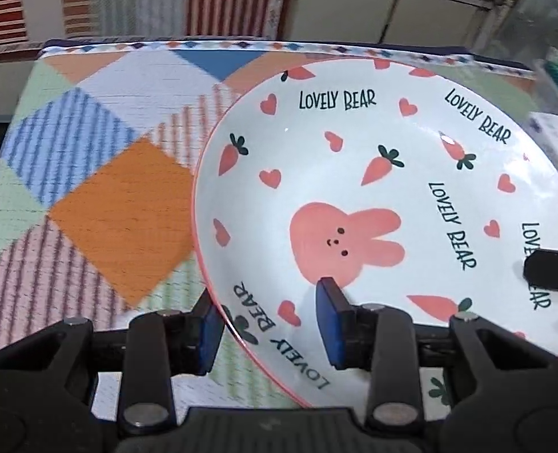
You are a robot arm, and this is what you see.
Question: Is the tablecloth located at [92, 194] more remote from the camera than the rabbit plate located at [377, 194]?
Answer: Yes

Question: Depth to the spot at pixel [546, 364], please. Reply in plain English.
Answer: The depth is 6.9cm.

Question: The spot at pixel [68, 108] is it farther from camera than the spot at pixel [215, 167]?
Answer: Yes

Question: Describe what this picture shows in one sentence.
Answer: A white plate decorated with a pink rabbit face, hearts, strawberries and lettering is by black gripper fingers over a colourful patchwork-patterned tablecloth.

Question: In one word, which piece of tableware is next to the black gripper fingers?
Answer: Plate

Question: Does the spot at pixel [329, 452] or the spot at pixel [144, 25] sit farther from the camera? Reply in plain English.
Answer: The spot at pixel [144, 25] is deeper.

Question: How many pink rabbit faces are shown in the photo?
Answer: Just one

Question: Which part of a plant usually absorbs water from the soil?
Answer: The roots

